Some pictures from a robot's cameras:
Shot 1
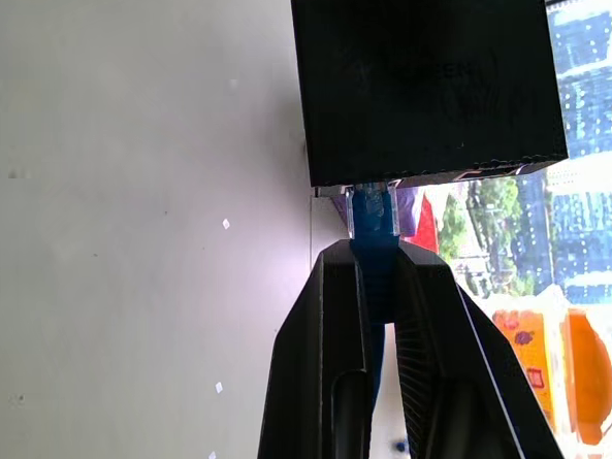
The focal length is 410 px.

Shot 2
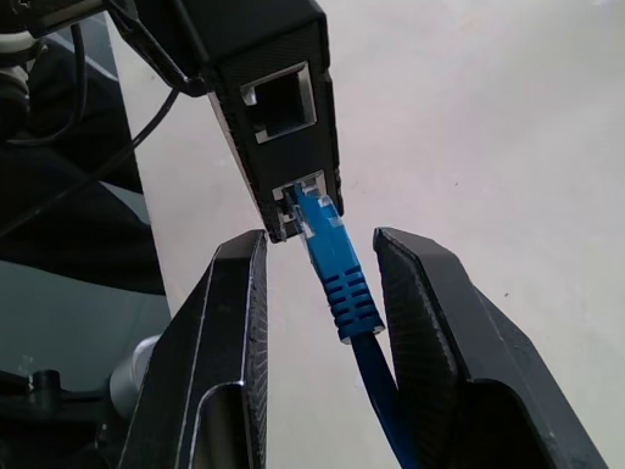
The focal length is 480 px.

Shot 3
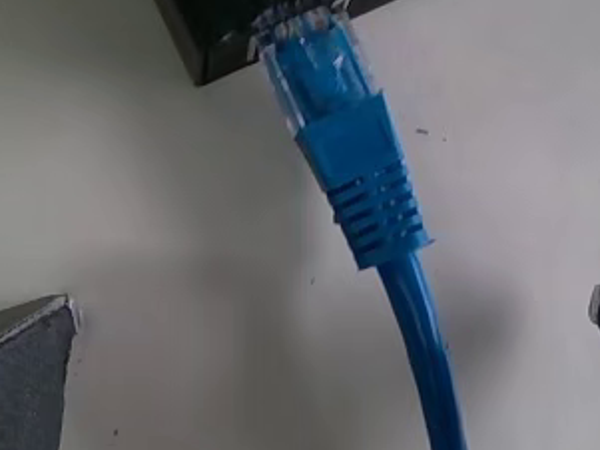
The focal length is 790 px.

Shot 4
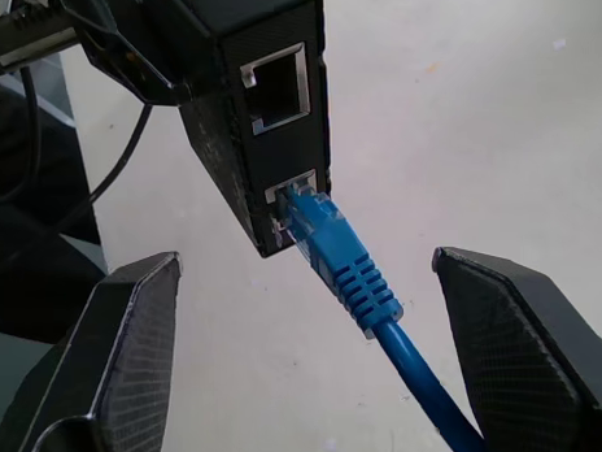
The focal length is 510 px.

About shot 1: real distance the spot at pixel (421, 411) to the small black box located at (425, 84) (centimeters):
6.3
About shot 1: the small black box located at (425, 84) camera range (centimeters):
8.5
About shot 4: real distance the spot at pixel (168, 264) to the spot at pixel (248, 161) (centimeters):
2.7
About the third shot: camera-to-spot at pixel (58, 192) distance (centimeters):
10.5
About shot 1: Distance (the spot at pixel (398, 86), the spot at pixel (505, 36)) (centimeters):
2.4
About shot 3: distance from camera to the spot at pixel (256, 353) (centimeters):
10.8
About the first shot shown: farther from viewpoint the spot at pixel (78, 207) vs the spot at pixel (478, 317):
spot at pixel (78, 207)
